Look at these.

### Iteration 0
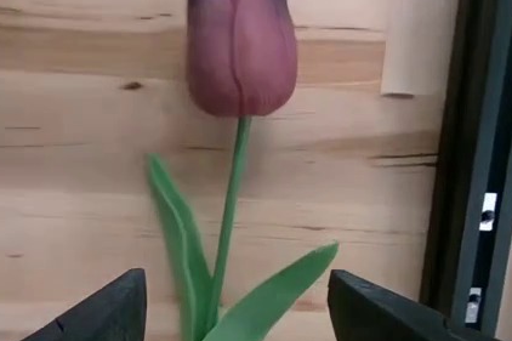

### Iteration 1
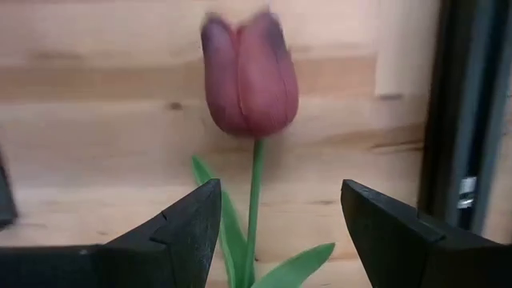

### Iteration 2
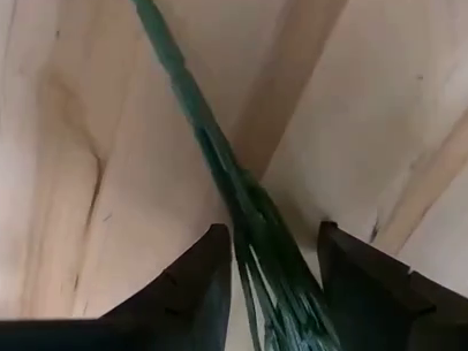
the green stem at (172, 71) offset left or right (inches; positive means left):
1.1
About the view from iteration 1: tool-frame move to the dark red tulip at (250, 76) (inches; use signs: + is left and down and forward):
0.6, -1.8, -0.2
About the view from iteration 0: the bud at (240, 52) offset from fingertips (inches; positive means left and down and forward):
0.0, -2.4, 1.1
